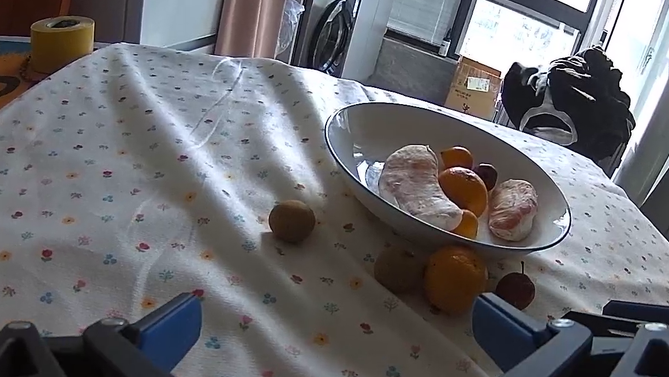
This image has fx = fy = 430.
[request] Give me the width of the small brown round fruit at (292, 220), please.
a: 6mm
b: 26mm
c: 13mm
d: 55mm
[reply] b
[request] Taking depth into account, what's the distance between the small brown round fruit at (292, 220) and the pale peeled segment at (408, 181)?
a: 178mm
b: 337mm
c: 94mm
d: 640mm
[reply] c
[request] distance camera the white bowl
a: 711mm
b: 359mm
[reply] b
